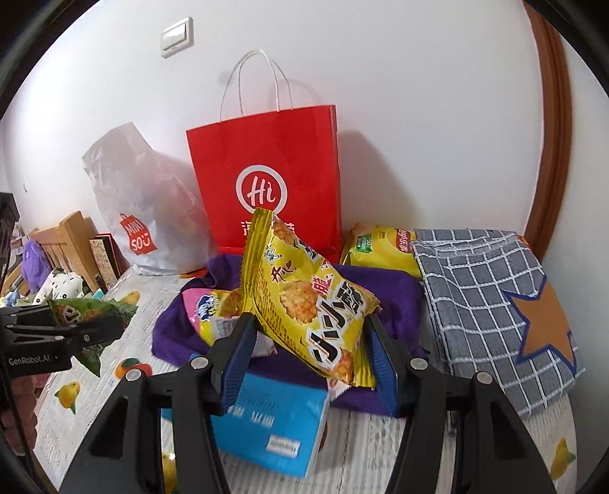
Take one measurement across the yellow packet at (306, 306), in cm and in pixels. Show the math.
True size: about 4.6 cm
Edge pixels: (277, 342), (336, 271)
Apparent size = sqrt((336 - 277)^2 + (342 - 271)^2) = 92 px
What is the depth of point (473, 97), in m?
0.273
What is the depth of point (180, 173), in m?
0.460
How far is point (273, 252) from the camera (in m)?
0.111
